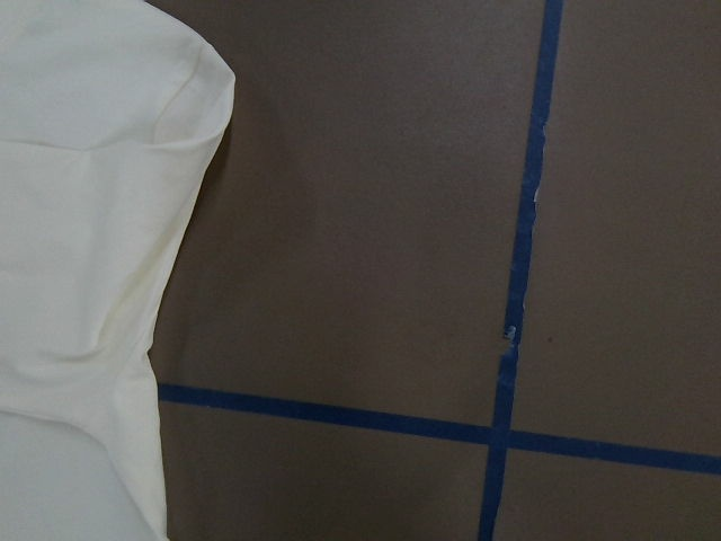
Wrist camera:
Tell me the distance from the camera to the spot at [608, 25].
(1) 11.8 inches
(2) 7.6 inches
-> 1
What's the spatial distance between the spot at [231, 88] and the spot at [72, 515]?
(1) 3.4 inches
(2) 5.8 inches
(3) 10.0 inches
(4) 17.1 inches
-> 3
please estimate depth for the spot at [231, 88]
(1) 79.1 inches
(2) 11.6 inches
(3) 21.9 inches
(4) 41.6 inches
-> 2
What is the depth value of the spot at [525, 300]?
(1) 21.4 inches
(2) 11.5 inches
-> 2
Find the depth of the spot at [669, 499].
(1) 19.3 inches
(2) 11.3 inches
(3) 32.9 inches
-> 2
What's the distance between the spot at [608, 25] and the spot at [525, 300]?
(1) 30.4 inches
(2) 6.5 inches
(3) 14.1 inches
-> 2
